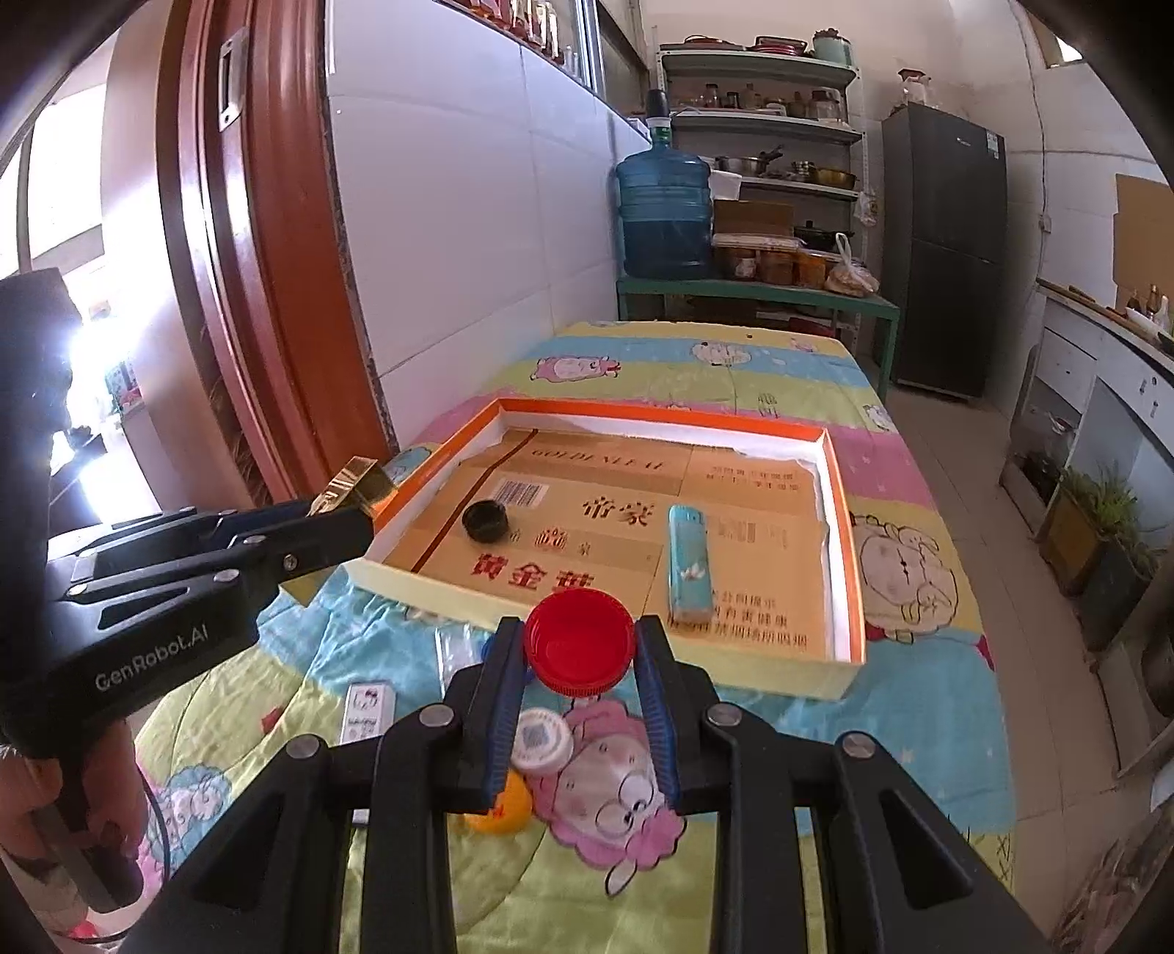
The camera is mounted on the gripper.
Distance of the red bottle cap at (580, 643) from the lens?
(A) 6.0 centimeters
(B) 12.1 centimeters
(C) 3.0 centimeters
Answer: B
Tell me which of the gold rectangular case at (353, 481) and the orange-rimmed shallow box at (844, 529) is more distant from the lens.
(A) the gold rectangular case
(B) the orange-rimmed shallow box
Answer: B
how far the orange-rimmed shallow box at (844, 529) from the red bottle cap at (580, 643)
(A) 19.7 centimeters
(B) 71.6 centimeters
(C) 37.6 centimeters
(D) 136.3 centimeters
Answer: A
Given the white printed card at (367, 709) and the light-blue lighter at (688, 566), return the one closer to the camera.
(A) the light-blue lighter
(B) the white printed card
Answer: B
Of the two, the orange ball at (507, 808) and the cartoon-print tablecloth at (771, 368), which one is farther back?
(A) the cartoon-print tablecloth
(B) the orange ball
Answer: A
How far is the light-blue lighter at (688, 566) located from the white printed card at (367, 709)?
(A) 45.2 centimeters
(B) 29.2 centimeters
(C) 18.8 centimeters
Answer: C
